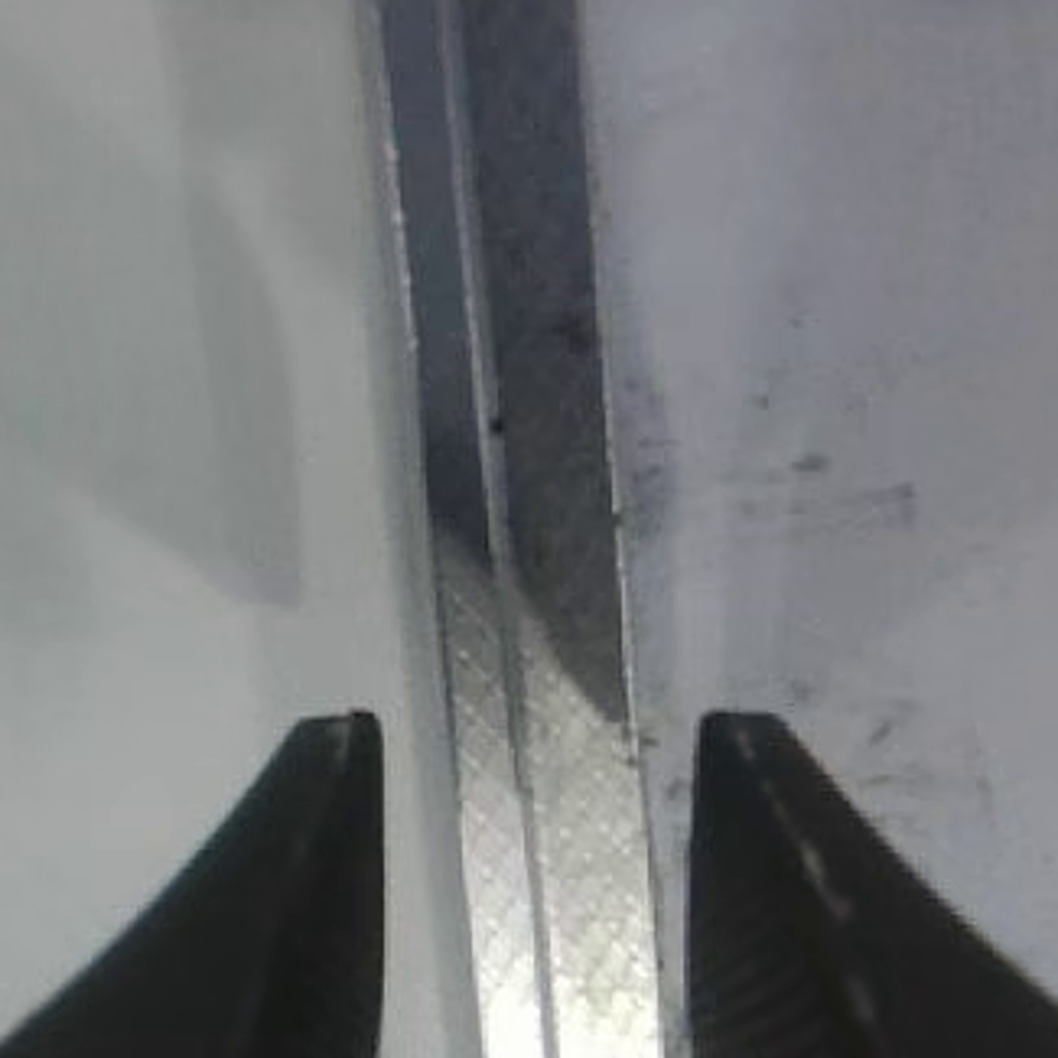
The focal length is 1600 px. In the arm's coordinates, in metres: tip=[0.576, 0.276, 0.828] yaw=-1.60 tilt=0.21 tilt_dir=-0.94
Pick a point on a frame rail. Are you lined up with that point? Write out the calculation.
Frame rail: at (509, 499)
Spot straight below the gripper: (506, 770)
Offset right in the image ≈ 0.000 m
Offset up in the image ≈ 0.024 m
Image right, in the arm's axes = (cos(yaw), sin(yaw)) = (cos(-1.60), sin(-1.60)) = (-0.029, -1.000)
Image up, in the arm's axes = (-sin(yaw), cos(yaw)) = (1.000, -0.029)
Move = offset right × image right + offset up × image up = 0.000 × (-0.029, -1.000) + 0.024 × (1.000, -0.029) = (0.024, -0.001) m
Target = tip + move = (0.576, 0.276) + (0.024, -0.001) = (0.600, 0.275) m
Length of the move = √(0.024² + (-0.001)²) = 0.024 m
Lined up (within 0.02 m)? 0.024 ≥ 0.02, so no
